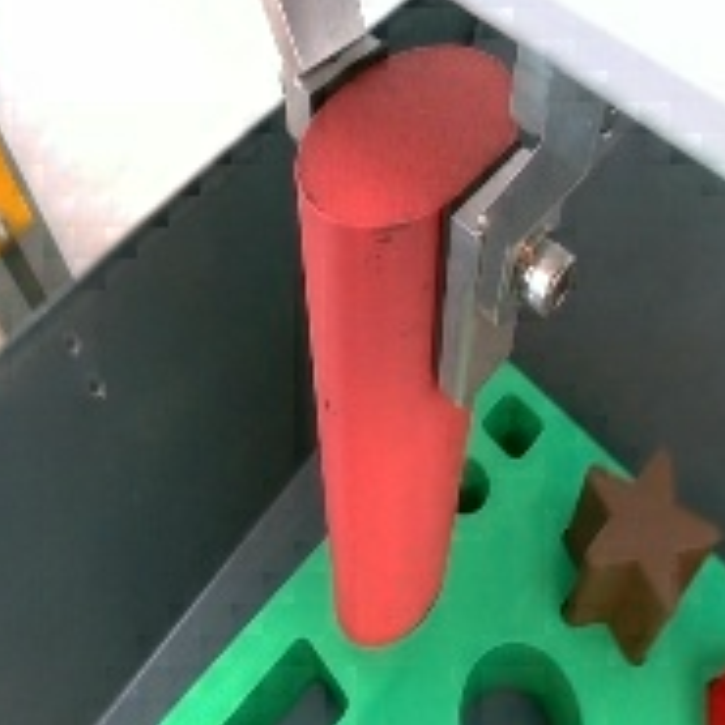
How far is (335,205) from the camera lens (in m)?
0.112

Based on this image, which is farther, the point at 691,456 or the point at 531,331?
the point at 531,331

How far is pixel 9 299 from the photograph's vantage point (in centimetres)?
30.0

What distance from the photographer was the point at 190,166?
388 mm

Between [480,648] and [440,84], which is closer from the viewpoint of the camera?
[440,84]

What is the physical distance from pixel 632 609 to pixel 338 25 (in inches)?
8.26

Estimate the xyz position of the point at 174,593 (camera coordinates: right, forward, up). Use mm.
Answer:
(-103, 332, -96)

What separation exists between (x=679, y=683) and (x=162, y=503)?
10.05 inches

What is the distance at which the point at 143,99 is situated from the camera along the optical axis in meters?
0.353

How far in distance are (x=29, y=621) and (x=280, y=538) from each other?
133 mm

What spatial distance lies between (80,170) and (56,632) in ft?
0.597

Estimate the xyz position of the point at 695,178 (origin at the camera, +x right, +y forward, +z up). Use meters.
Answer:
(0.175, 0.320, 0.072)

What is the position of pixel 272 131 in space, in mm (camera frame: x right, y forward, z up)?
(-45, 311, 86)

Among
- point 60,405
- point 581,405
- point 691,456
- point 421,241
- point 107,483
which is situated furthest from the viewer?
point 581,405

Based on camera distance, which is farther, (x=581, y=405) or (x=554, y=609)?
(x=581, y=405)

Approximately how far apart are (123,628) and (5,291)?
139 millimetres

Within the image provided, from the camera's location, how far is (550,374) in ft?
1.210

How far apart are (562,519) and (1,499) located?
25.6cm

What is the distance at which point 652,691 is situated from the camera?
25.6 centimetres

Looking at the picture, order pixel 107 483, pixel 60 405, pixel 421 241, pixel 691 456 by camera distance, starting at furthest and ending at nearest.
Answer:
pixel 691 456
pixel 107 483
pixel 60 405
pixel 421 241

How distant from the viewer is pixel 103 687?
1.025 ft

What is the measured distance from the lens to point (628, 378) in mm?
343

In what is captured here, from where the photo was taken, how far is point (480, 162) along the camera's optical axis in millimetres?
114
